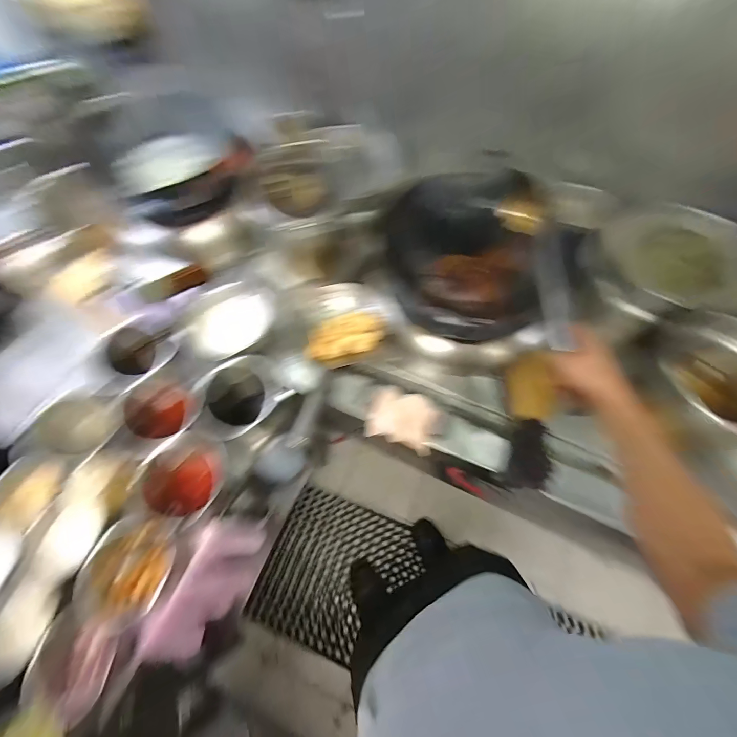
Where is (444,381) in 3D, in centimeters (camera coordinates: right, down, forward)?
(19.4, 3.3, 83.7)

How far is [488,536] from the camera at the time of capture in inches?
52.32

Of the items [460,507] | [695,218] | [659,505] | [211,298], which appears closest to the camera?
[659,505]

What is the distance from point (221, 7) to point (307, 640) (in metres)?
1.785

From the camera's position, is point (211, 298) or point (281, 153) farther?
point (281, 153)

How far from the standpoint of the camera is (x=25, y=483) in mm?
613

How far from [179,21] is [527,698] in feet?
4.269

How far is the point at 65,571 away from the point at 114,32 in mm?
1780

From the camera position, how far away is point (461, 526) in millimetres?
1376

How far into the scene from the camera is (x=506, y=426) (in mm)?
659

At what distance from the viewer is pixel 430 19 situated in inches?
26.38

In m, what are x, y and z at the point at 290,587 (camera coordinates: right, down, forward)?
(-0.286, 0.803, 1.197)

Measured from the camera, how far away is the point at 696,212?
783 mm

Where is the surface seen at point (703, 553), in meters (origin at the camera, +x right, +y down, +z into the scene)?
(0.353, 0.194, 0.344)

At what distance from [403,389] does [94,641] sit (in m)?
0.689

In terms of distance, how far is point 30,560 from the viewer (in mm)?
540

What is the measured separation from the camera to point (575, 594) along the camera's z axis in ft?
3.847

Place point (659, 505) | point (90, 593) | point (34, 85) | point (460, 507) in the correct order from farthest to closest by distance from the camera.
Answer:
point (460, 507) > point (34, 85) > point (90, 593) > point (659, 505)

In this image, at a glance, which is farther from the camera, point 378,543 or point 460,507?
point 460,507

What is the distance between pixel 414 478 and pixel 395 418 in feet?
2.845

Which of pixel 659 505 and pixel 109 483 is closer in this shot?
pixel 659 505

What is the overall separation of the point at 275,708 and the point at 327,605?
0.990 feet

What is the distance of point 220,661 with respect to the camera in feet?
3.359
